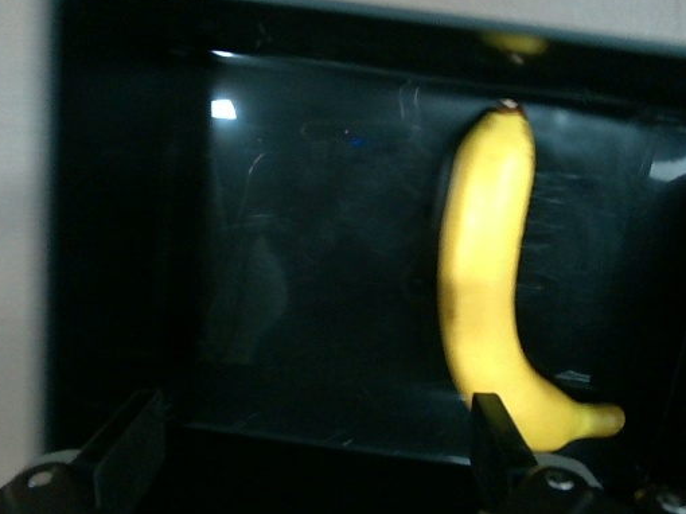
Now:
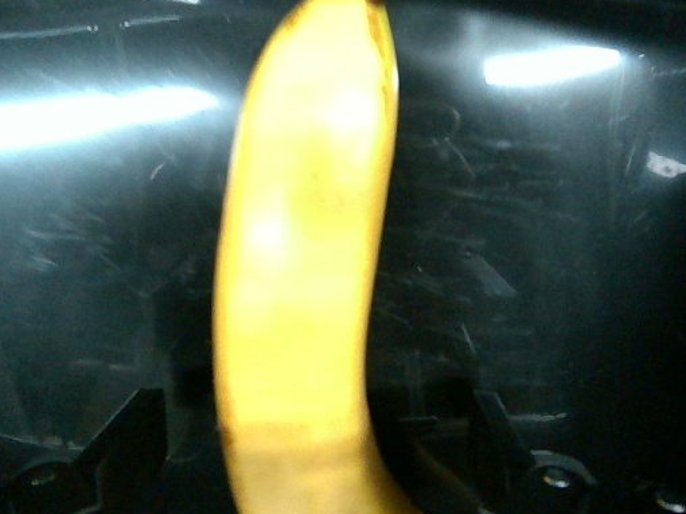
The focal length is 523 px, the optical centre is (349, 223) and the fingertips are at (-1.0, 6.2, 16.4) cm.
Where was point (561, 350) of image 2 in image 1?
[601, 282]
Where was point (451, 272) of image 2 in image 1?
[546, 242]
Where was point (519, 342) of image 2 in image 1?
[580, 278]
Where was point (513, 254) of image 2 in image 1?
[578, 233]
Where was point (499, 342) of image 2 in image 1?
[569, 278]
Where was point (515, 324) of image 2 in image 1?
[578, 269]
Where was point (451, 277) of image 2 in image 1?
[546, 244]
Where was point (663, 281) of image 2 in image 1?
[655, 246]
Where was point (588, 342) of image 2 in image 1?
[615, 278]
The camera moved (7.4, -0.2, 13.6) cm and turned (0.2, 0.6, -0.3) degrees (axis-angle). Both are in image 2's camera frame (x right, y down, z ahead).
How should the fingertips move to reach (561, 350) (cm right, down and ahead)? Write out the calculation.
Same point in image 1: (601, 282)
Lens distortion: small
Without the rotation = (601, 282) rotated by (-0.2, -0.6, 0.3) degrees = (594, 285)
Parallax in y = 285 - 350 = -65 px
Pixels from centre = 285 - 223 = 62 px
Depth = (focal length × move down - pixels from centre × move ahead) / parallax = (523 × (-0.2) - 62 × 13.6) / (-65) = (-104.6 - 843.2) / (-65) = -947.8 / (-65) = 14.6 cm
Right of the camera = (x - centre x) × depth / focal length = (561 - 349) × 14.6 / 523 = 5.9 cm
Down from the camera = (y - centre y) × depth / focal length = (350 - 223) × 14.6 / 523 = 3.5 cm
From the fingertips = (right, down, depth) - fingertips = (5.9, 3.5, 14.6) - (-1.0, 6.2, 16.4) = (6.9, -2.7, -1.8) cm
Between the fingers? no
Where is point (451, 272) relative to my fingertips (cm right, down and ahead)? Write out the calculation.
Same point in image 1: (546, 242)
Lens distortion: small
Without the rotation = (546, 242) rotated by (-0.2, -0.6, 0.3) degrees = (540, 245)
Parallax in x = 540 - 451 = 89 px
Pixels from centre = 540 - 349 = 191 px
Depth = (focal length × move right - pixels from centre × move ahead) / parallax = (523 × 7.4 - 191 × 13.6) / 89 = (3870.2 - 2597.6) / 89 = 1272.6 / 89 = 14.3 cm
Right of the camera = (x - centre x) × depth / focal length = (451 - 349) × 14.3 / 523 = 2.8 cm
Down from the camera = (y - centre y) × depth / focal length = (272 - 223) × 14.3 / 523 = 1.3 cm
From the fingertips = (right, down, depth) - fingertips = (2.8, 1.3, 14.3) - (-1.0, 6.2, 16.4) = (3.8, -4.9, -2.1) cm
Between the fingers? no
